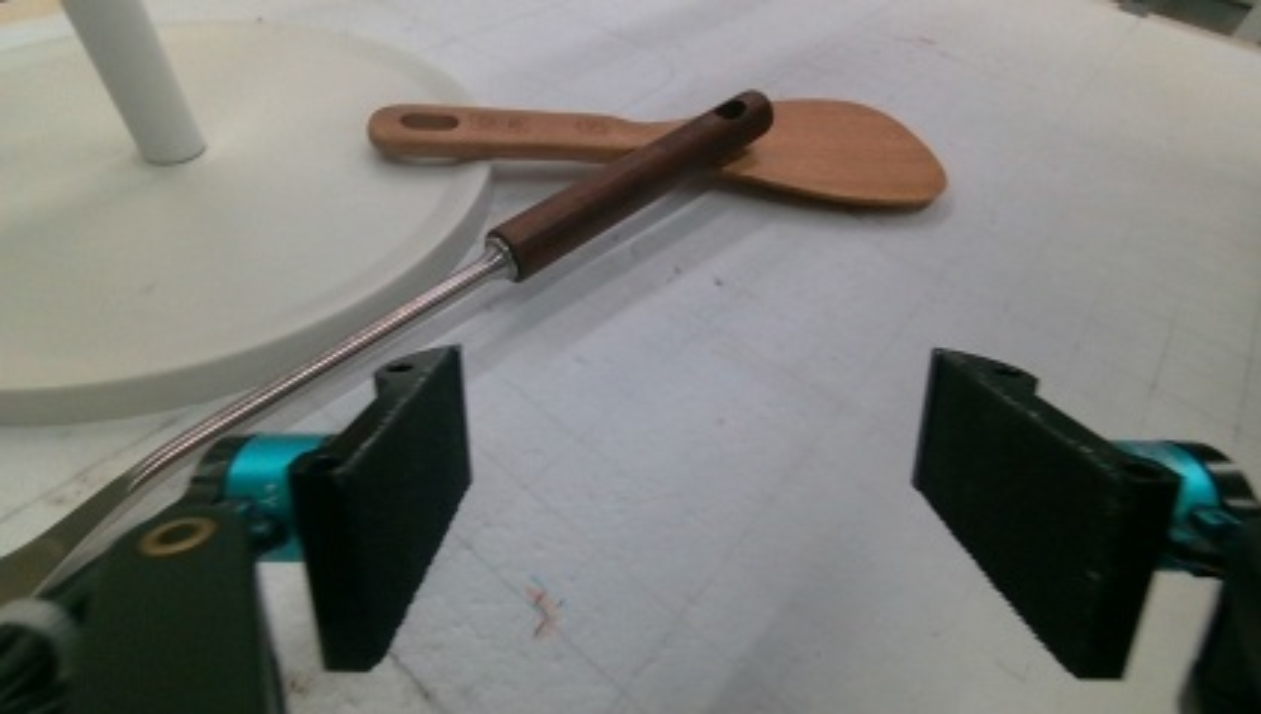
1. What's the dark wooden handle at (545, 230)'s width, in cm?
1.6 cm
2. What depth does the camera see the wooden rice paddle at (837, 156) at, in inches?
10.2 in
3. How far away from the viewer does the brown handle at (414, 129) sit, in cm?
22.8 cm
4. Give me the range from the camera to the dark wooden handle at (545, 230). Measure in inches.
7.3 in
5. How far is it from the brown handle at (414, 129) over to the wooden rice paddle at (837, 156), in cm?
16.3 cm
